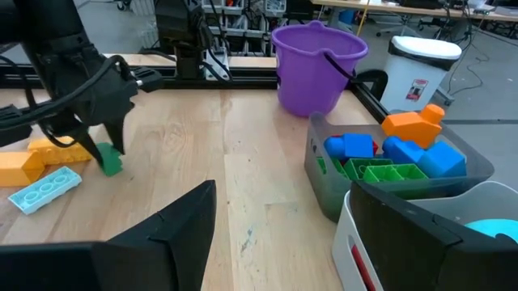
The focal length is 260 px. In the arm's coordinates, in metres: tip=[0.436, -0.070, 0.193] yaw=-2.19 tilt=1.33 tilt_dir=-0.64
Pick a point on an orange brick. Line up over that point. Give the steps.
Orange brick: at (36, 162)
Spot straight below the gripper: below the picture
Error right in the picture ≈ -0.283 m
Error up in the picture ≈ 0.182 m
Picture right, in the arm's axes = (cos(yaw), sin(yaw)) = (cos(-2.19), sin(-2.19)) = (-0.580, -0.814)
Picture up, in the arm's axes = (-sin(yaw), cos(yaw)) = (0.814, -0.580)
Move = error right × picture right + error up × picture up = -0.283 × (-0.580, -0.814) + 0.182 × (0.814, -0.580) = (0.312, 0.125) m
New position = tip + move = (0.436, -0.070) + (0.312, 0.125) = (0.748, 0.055) m
Distance to move = √(0.312² + 0.125²) = 0.336 m
Lined up to begin with (within 0.02 m)? 0.336 ≥ 0.02, so no
